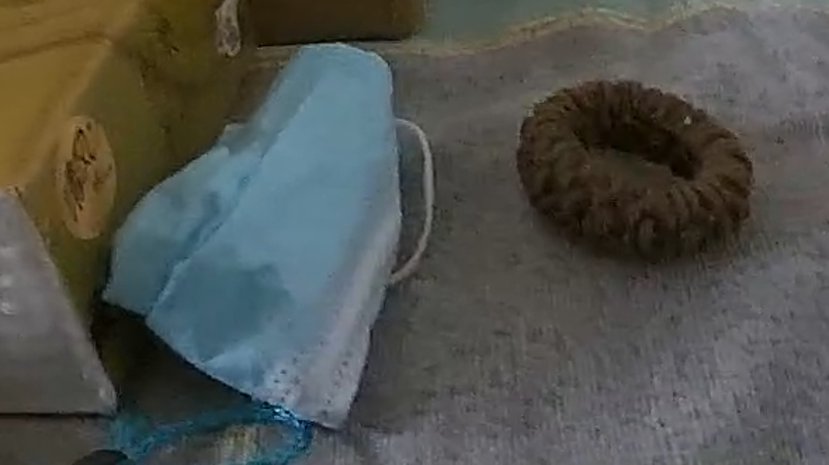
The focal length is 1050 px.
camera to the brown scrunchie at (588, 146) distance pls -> The brown scrunchie at (588, 146) sits about 21.8cm away.
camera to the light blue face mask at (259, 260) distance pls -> The light blue face mask at (259, 260) sits about 18.0cm away.
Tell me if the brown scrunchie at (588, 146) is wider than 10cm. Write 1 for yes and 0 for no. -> 0
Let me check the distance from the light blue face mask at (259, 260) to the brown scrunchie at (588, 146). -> It comes to 7.5cm.
